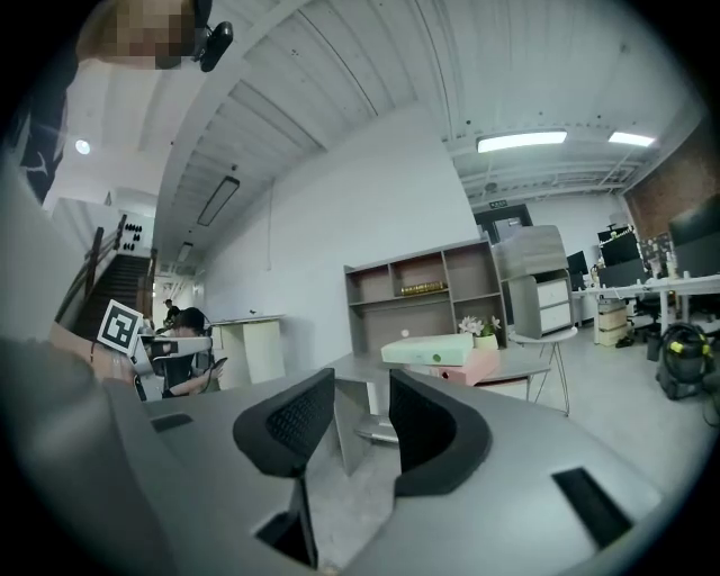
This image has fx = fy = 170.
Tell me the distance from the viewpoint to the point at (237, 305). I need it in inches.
82.9 in from the camera.

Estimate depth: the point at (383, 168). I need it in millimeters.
1198 mm or so.

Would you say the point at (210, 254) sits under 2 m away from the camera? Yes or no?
no

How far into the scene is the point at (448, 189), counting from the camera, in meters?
Depth: 0.964 m.

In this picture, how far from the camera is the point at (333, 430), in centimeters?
Maybe 77.6 cm.

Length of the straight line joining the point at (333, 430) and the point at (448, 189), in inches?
Around 64.2 in.

